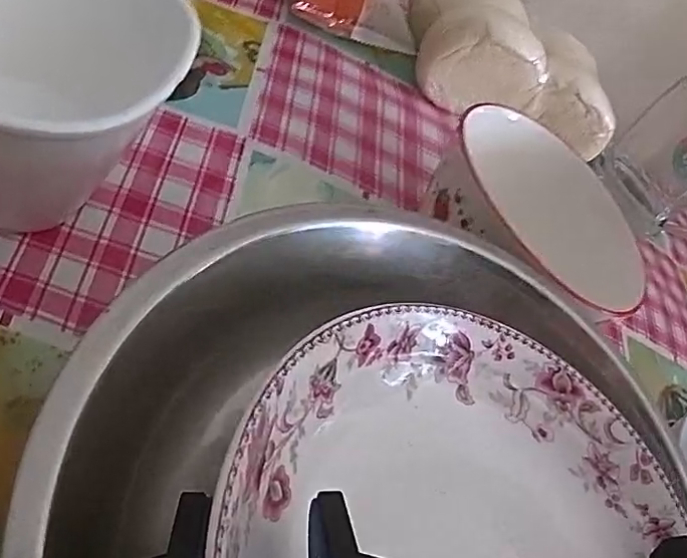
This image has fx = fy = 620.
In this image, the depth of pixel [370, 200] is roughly 0.292 m.
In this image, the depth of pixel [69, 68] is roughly 0.224 m.
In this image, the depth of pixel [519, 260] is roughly 0.223 m.
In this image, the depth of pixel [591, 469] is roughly 0.189 m.
